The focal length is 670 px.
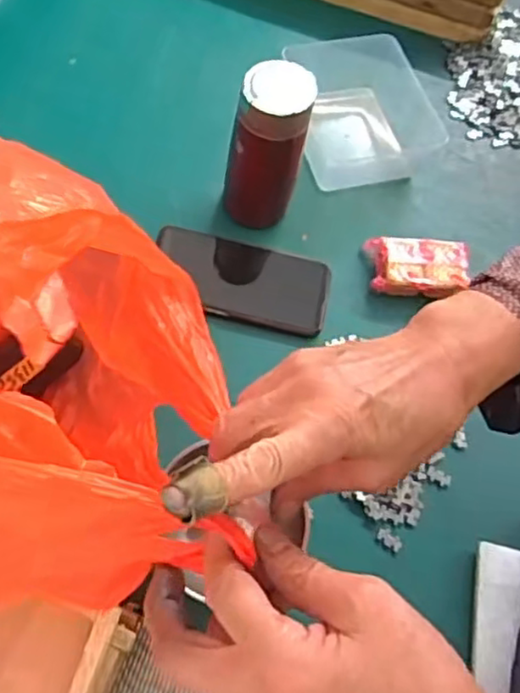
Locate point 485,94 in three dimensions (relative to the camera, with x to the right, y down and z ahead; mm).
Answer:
(248, -279, 715)

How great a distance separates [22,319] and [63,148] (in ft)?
1.307

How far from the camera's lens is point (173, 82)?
693 mm

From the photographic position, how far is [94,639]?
0.424 m

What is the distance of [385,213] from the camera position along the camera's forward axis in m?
0.666

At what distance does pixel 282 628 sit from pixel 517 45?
69.5 cm

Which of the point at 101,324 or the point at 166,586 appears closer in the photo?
the point at 166,586

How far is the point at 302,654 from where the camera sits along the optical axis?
27.1 cm

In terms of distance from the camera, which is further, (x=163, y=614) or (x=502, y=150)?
(x=502, y=150)

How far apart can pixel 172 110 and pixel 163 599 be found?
0.517m

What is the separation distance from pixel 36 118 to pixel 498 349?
0.524 meters

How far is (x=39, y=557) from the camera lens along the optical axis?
1.006 feet

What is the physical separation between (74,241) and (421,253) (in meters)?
0.370

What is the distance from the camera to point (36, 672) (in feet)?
1.391

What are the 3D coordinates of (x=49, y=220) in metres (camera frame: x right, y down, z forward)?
(-0.104, -0.063, 0.316)

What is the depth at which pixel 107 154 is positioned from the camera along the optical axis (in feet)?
2.151

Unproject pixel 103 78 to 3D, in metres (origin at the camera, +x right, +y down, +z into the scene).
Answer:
(-0.168, -0.289, 0.673)

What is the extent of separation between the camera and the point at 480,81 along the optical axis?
2.367 feet

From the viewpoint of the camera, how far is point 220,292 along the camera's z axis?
76.1cm

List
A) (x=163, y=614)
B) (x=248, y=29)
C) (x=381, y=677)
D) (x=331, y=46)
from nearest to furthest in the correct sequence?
(x=381, y=677)
(x=163, y=614)
(x=331, y=46)
(x=248, y=29)

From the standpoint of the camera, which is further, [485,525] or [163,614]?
[485,525]

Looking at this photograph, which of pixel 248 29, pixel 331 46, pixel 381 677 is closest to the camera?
pixel 381 677

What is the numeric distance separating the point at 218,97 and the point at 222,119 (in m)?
0.028
